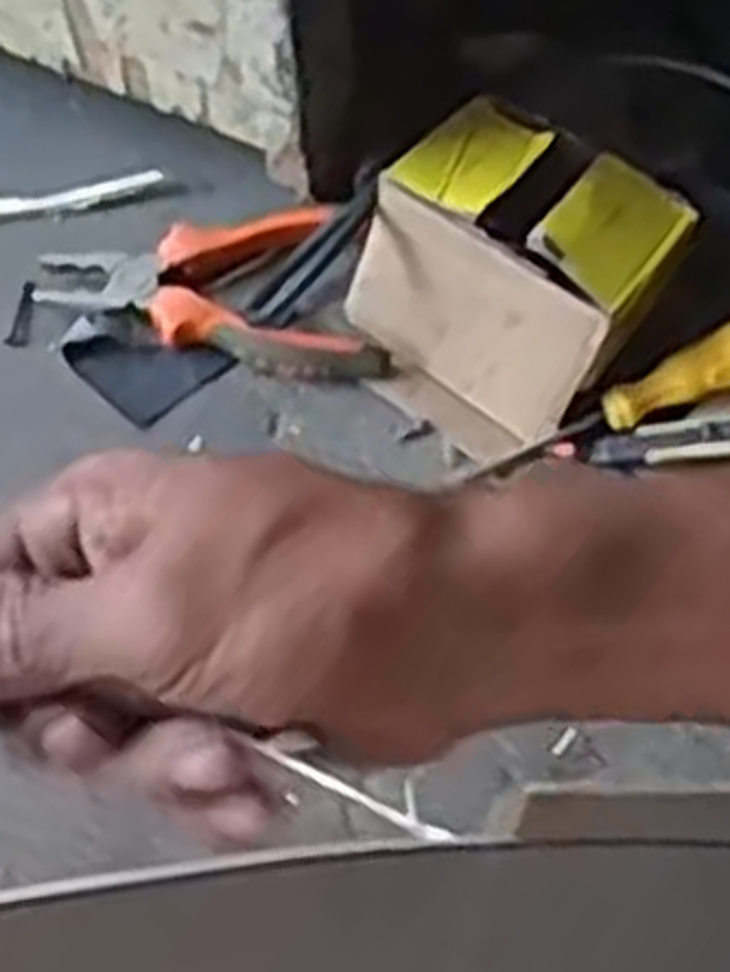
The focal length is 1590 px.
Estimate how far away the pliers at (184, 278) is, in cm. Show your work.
Edge pixels: (40, 262), (389, 364)
Physical size parallel to the image plane ≈ 16.6 cm
Size in the image = √((389 - 40)² + (364 - 262)²) = 364 px
Depth = focal length · physical size / size in the image = 1590 · 16.6 / 364 = 72.5 cm
